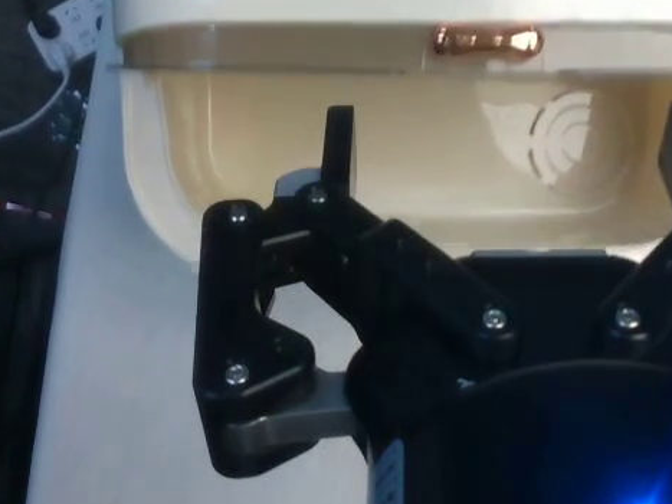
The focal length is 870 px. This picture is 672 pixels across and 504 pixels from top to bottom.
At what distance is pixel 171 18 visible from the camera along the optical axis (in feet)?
1.138

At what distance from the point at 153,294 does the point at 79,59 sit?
0.858 meters

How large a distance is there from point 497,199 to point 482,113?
0.062 metres

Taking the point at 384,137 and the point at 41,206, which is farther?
the point at 41,206

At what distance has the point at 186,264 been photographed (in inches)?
24.82

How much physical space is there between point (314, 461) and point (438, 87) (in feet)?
0.933

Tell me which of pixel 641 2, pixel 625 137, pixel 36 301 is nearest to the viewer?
pixel 641 2

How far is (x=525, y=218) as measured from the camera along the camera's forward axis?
61.6cm

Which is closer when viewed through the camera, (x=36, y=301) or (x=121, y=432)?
(x=121, y=432)

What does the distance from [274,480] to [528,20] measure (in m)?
0.418

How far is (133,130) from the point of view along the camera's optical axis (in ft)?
1.528

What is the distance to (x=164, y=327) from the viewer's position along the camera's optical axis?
2.089 ft

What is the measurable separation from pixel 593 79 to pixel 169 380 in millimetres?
369

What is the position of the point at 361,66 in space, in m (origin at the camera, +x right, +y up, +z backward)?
(0.010, 0.074, -0.349)

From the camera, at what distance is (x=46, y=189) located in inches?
56.82

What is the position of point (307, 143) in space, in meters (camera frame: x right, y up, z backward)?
(-0.020, 0.076, -0.615)

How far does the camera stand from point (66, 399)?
2.116 ft

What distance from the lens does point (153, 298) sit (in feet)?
2.083

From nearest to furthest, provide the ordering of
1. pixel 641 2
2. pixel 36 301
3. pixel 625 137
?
pixel 641 2, pixel 625 137, pixel 36 301

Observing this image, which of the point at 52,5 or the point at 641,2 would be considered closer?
the point at 641,2

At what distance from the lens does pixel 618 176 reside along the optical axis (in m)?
0.608

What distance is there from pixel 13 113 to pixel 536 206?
1.055 metres

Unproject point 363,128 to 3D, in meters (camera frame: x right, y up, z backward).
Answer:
(0.019, 0.086, -0.612)
